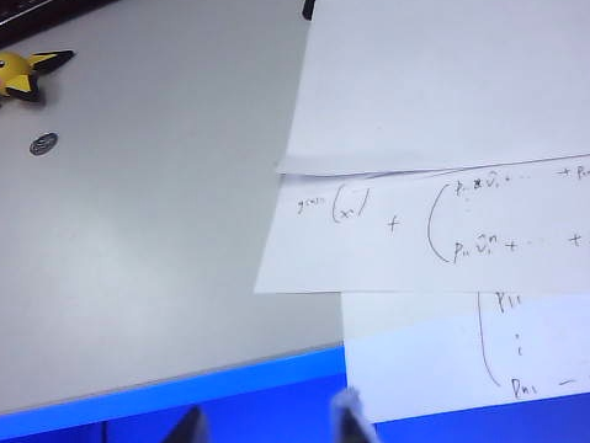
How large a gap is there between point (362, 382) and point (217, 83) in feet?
0.719

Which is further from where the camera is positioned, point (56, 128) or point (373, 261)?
point (56, 128)

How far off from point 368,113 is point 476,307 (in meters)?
0.125

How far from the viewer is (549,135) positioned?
245 millimetres

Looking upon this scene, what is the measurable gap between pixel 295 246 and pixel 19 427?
13.8 cm

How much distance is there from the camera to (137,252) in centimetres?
28.7

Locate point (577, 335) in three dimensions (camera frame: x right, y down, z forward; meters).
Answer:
(0.098, 0.039, 0.192)

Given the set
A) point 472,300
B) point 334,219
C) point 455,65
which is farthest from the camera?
point 455,65

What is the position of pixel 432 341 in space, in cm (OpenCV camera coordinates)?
(5.1, 4.4, 20.7)

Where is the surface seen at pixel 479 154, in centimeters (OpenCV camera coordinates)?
(8.5, -3.1, 25.2)

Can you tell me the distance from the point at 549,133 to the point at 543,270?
0.071 m

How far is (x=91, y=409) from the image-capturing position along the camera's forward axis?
23.8 cm

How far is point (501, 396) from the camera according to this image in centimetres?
18.9

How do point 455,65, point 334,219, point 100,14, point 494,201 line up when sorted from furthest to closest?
point 100,14 > point 455,65 > point 334,219 > point 494,201

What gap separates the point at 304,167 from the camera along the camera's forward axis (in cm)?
28.3

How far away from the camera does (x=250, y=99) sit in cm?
33.2

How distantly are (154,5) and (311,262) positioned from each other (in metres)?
0.295

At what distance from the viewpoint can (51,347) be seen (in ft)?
0.883

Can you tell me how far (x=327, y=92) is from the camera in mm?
313

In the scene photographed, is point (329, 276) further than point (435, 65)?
No

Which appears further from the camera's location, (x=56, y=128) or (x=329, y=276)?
(x=56, y=128)

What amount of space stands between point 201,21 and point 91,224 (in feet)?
0.586

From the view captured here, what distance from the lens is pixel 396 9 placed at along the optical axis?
33.8cm
